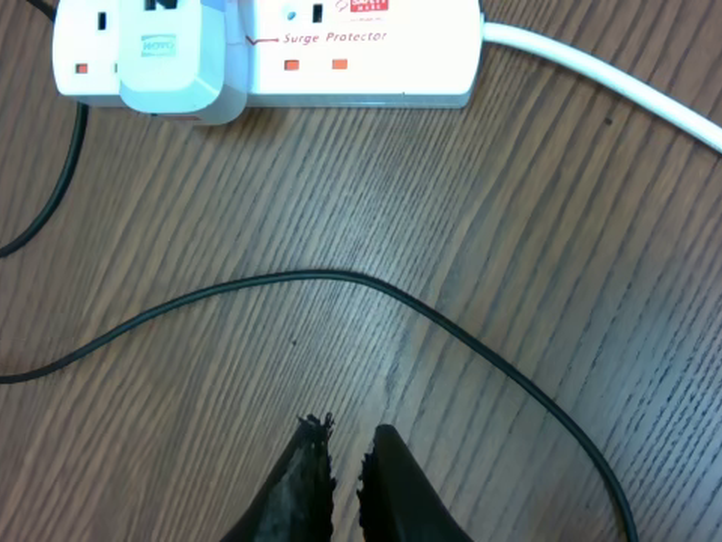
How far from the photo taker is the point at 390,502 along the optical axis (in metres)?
0.065

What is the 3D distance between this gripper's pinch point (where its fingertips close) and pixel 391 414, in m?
0.157

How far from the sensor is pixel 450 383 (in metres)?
0.241

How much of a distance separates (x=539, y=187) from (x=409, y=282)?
76 mm

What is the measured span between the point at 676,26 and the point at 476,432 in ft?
0.684

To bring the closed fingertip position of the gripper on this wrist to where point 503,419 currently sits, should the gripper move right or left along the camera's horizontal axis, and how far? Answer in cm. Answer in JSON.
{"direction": "right", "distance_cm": 7.0}

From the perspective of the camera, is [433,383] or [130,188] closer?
[433,383]

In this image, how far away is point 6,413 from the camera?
0.944 feet

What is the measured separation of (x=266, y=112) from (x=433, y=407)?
0.568 ft

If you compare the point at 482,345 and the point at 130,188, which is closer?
the point at 482,345

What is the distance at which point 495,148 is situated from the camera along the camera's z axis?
23.4 centimetres

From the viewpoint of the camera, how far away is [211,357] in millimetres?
263

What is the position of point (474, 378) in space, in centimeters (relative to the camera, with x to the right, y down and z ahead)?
(5.5, 5.2, 23.9)

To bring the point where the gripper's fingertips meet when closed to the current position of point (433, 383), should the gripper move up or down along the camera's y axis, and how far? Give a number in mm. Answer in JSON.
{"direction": "down", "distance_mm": 21}

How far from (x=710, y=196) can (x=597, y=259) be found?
5.5cm

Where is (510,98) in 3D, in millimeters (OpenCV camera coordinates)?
(71, -82, 231)

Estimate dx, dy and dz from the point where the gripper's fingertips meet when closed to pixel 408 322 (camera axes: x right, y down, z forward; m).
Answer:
(0.024, -0.009, 0.149)

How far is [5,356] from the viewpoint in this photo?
287 mm

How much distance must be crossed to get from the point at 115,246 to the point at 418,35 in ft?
0.639

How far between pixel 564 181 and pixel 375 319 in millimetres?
112

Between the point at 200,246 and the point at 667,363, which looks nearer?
the point at 667,363

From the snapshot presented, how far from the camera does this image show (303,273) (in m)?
0.249

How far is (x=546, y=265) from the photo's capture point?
23.1cm

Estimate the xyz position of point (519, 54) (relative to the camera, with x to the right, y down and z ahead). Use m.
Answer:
(0.075, -0.102, 0.230)

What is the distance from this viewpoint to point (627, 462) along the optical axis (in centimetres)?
22.7
